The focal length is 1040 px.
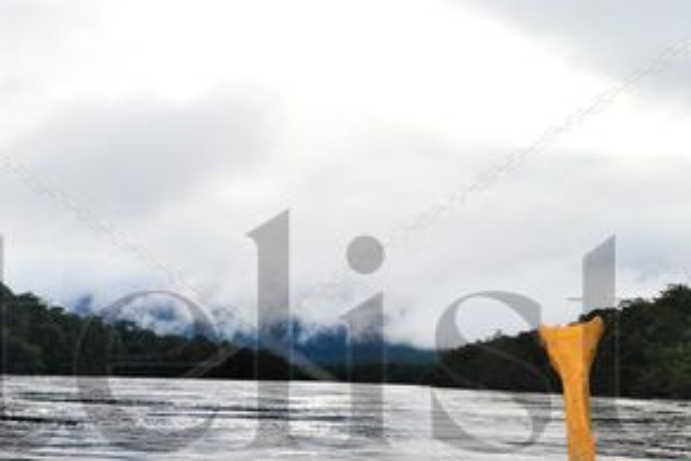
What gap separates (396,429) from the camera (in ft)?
128

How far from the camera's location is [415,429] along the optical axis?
39101 mm

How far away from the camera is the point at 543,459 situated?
81.9 ft

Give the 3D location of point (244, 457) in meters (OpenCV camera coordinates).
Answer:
(-2.27, 5.15, 23.22)

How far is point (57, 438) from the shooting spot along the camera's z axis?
2635 centimetres

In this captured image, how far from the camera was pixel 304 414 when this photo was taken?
161 ft

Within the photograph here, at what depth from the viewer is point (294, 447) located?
26509mm

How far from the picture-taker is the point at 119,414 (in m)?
39.4

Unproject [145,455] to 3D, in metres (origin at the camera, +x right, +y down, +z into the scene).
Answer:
(-4.42, 4.97, 22.49)

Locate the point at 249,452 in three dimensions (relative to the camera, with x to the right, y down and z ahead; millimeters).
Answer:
(-2294, 5344, 24618)

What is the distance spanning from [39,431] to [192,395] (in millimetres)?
40067

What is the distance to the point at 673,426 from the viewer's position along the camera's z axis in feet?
135

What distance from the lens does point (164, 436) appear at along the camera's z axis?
29130 millimetres
